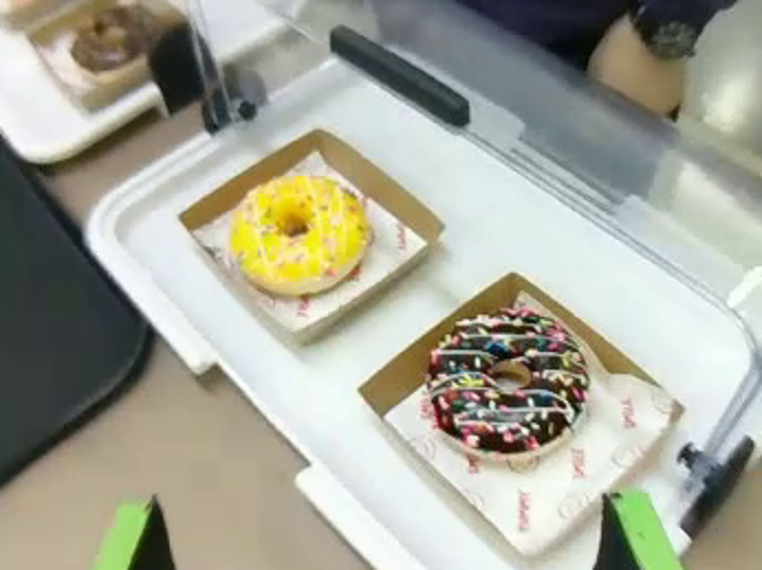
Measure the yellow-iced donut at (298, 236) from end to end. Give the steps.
True size ≈ 9.3 cm
Opposite edges: (232, 236), (371, 236)
Size in pixels = 371 - 232 = 139 px
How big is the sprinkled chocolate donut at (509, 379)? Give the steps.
True size ≈ 9.0 cm
Opposite edges: (428, 381), (586, 381)
Size in pixels = 586 - 428 = 158 px
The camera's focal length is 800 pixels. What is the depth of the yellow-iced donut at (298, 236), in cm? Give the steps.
Depth = focal length × true size / size in pixels = 800 × 9.3 / 139 = 53.5 cm
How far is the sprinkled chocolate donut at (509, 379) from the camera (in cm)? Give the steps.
Depth = focal length × true size / size in pixels = 800 × 9.0 / 158 = 45.6 cm
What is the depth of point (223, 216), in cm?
55.9
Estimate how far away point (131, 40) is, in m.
0.685
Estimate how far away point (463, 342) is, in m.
0.458
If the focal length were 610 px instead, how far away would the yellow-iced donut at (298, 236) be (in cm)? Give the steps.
Depth = focal length × true size / size in pixels = 610 × 9.3 / 139 = 40.8 cm
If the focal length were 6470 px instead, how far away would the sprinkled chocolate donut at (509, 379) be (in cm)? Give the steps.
Depth = focal length × true size / size in pixels = 6470 × 9.0 / 158 = 368.5 cm
